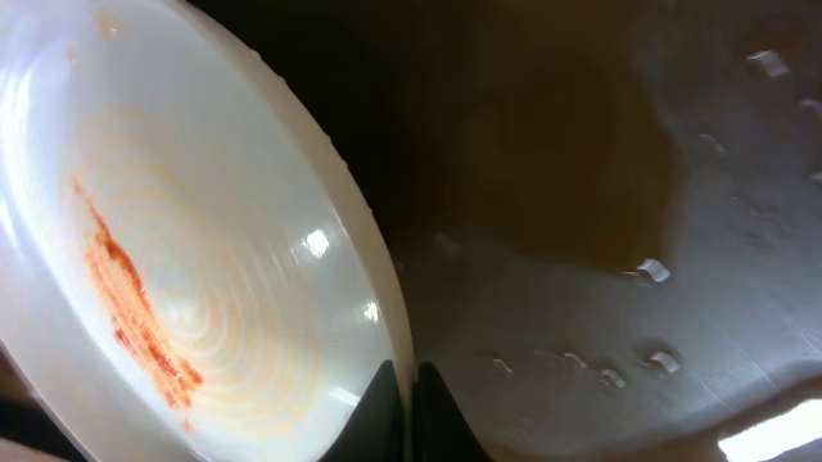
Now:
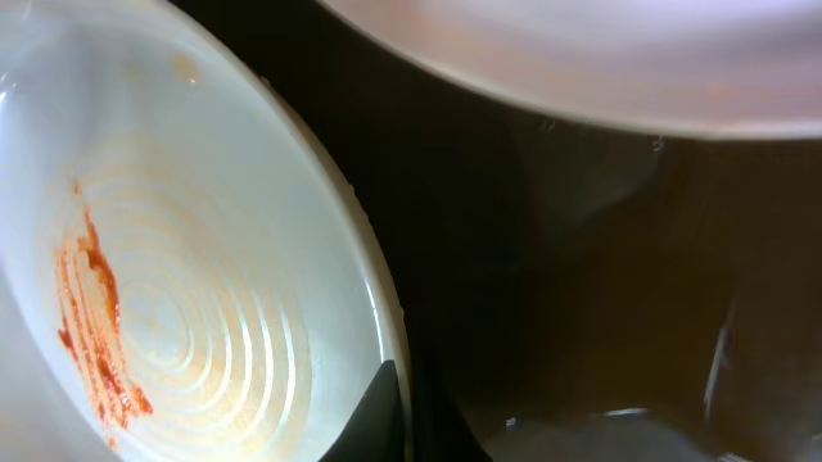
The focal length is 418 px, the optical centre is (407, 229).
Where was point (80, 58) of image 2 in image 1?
out of view
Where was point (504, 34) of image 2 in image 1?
out of view
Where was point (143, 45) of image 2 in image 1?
out of view
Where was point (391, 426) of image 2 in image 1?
on the gripper
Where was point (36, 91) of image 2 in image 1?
out of view
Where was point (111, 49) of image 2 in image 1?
out of view
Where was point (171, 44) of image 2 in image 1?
out of view
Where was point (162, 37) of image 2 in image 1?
out of view
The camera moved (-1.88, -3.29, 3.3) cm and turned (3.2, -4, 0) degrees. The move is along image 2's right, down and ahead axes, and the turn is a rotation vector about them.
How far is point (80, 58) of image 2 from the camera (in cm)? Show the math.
Match in image 1: out of view, so can't triangulate
Estimated depth: about 12.1 cm
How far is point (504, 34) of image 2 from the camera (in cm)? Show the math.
Match in image 1: out of view, so can't triangulate
Estimated depth: about 7.9 cm
